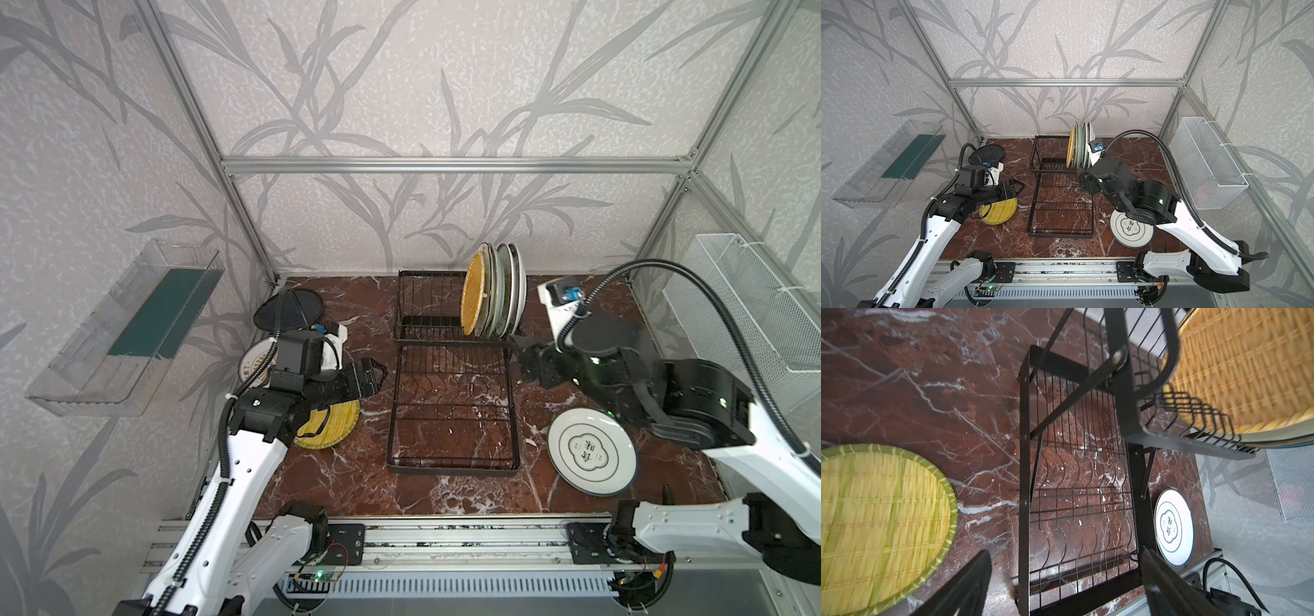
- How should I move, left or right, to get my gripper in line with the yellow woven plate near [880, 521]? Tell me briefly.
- Easy: left.
